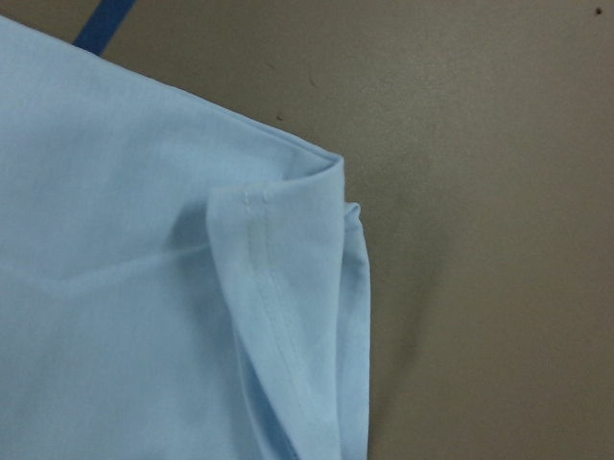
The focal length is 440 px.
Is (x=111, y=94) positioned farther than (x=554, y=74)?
No

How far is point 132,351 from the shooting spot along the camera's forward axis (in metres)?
0.16

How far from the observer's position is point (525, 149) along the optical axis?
21.2cm

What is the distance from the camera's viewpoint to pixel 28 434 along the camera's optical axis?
0.15 metres

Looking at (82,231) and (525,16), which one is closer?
(82,231)

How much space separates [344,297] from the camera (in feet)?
0.61

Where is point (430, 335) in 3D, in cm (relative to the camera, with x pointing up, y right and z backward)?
(-4.7, 5.4, -19.6)

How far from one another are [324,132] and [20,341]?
5.39 inches

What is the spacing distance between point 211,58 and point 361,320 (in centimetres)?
12.3

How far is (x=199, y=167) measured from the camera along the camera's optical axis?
172 millimetres

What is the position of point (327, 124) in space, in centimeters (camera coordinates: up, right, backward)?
(4.4, 0.8, -18.8)

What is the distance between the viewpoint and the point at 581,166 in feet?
0.72

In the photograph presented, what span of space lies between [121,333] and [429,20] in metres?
0.19

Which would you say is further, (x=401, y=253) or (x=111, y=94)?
(x=401, y=253)

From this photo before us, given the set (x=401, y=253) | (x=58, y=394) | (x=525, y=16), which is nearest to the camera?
(x=58, y=394)

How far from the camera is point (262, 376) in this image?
16.7cm

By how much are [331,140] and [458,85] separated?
0.222 feet

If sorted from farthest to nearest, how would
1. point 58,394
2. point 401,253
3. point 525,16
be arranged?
point 525,16 > point 401,253 > point 58,394

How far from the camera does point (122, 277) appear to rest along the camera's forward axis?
6.41 inches

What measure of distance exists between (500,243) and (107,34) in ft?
0.62

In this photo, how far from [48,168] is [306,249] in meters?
0.10

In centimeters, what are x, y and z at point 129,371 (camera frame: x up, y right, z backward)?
(-5.2, -6.5, -16.0)

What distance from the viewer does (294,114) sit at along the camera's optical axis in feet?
0.60
